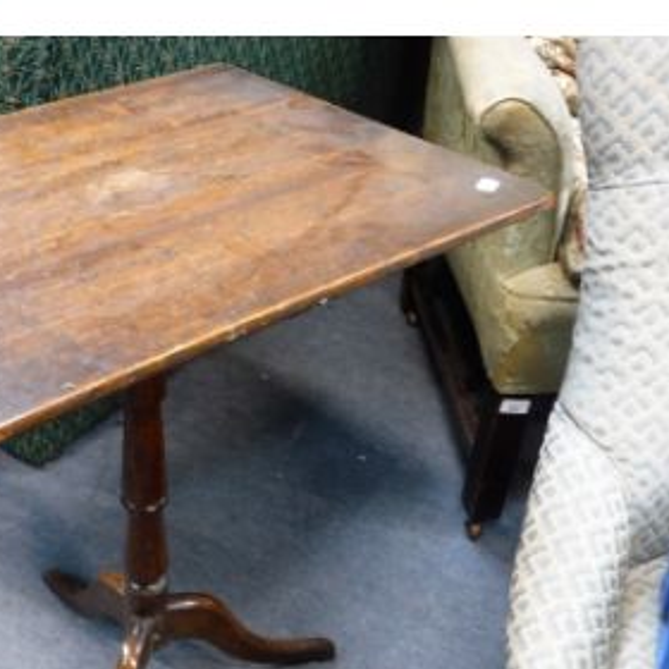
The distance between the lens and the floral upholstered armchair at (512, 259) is 171 cm.
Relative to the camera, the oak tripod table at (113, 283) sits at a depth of 121 cm.
